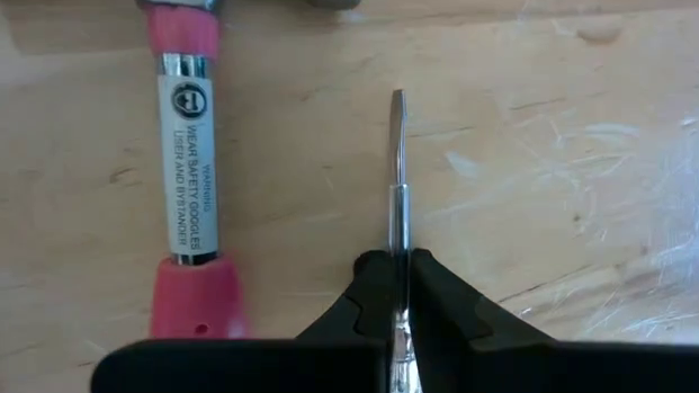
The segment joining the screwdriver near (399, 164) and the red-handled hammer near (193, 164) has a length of 5 cm.
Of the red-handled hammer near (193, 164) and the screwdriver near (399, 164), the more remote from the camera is the screwdriver.
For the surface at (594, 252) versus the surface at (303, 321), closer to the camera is the surface at (303, 321).
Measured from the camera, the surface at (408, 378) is 11 cm away.
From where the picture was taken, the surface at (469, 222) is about 11 cm away.
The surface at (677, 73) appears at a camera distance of 12 cm.
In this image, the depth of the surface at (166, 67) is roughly 7 cm.
